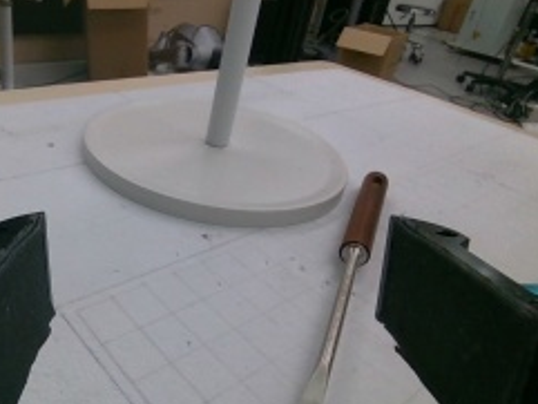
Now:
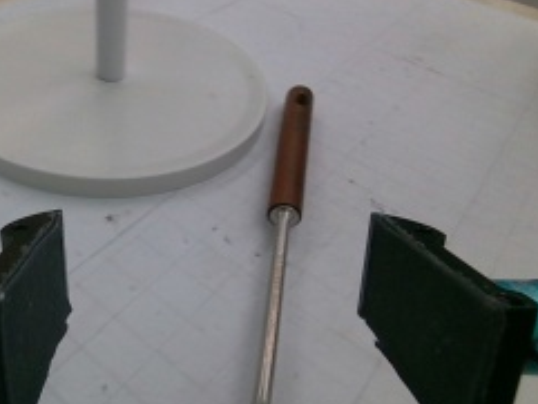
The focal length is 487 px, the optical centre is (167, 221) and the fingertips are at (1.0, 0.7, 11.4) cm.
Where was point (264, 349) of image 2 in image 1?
[327, 343]
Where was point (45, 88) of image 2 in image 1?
[164, 143]
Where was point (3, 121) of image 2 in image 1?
[129, 158]
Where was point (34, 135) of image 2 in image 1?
[152, 170]
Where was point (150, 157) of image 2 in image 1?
[244, 198]
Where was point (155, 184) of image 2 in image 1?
[244, 217]
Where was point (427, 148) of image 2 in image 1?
[493, 238]
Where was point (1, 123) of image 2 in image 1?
[127, 159]
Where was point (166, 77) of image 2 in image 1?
[262, 151]
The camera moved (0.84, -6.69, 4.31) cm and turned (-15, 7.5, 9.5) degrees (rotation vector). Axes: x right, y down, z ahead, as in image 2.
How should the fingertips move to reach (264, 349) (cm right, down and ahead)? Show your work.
In image 1: (327, 343)
Lens distortion: small
With the camera's turn undone = (327, 343) rotated by (15, -7.5, -9.5) degrees = (263, 190)
Disparity in y = 190 - 349 = -159 px
Pixels from centre = 190 - 221 = -31 px
Depth = (focal length * move down - pixels from centre * move ahead) / disparity = (487 * (-6.69) - (-31) * 4.31) / (-159) = (-3258.03 - (-133.61)) / (-159) = -3124.42 / (-159) = 19.7 cm
Right of the camera = (x - centre x) * depth / focal length = (264 - 167) * 19.7 / 487 = 3.9 cm
Down from the camera = (y - centre y) * depth / focal length = (349 - 221) * 19.7 / 487 = 5.2 cm
From the fingertips = (right, down, depth) - fingertips = (3.9, 5.2, 19.7) - (1.0, 0.7, 11.4) = (2.9, 4.5, 8.3) cm
Would the fingertips close on that exact spot? no
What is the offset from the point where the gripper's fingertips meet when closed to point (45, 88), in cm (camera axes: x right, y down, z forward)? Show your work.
In image 1: (164, 143)
Lens distortion: small
With the camera's turn undone = (164, 143) rotated by (15, -7.5, -9.5) degrees = (71, 9)
Disparity in y = 9 - 88 = -79 px
Pixels from centre = 9 - 221 = -212 px
Depth = (focal length * move down - pixels from centre * move ahead) / disparity = (487 * (-6.69) - (-212) * 4.31) / (-79) = (-3258.03 - (-913.72)) / (-79) = -2344.31 / (-79) = 29.7 cm
Right of the camera = (x - centre x) * depth / focal length = (45 - 167) * 29.7 / 487 = -7.4 cm
Down from the camera = (y - centre y) * depth / focal length = (88 - 221) * 29.7 / 487 = -8.1 cm
From the fingertips = (right, down, depth) - fingertips = (-7.4, -8.1, 29.7) - (1.0, 0.7, 11.4) = (-8.4, -8.8, 18.3) cm
Would the fingertips close on that exact spot? no
